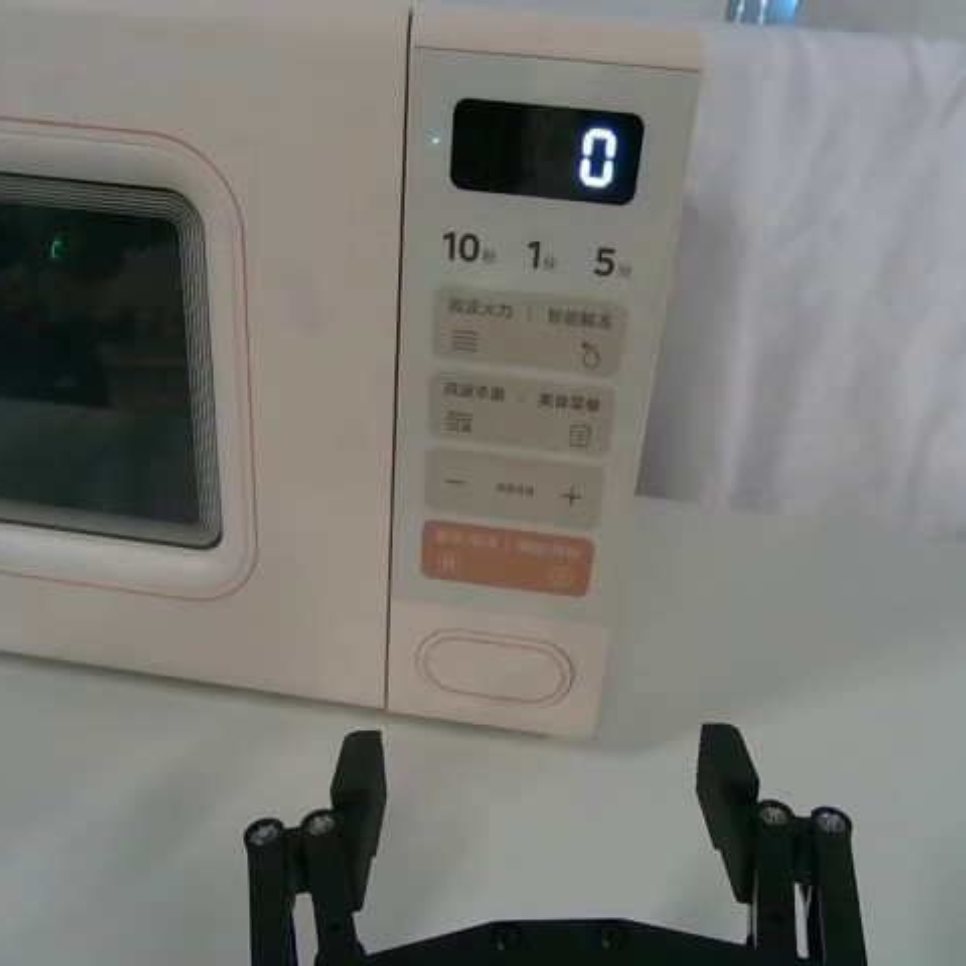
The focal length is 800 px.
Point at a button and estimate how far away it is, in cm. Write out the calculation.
Location: (461, 663)
Endpoints: (416, 656), (572, 677)
Size in pixels = √((572 − 416)² + (677 − 656)²) = 157 px
Physical size ≈ 5.8 cm
Distance = focal length × physical size / size in pixels = 800 × 5.8 / 157 = 29.6 cm
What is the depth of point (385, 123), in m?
0.22
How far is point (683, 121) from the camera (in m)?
0.21
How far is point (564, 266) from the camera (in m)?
0.23
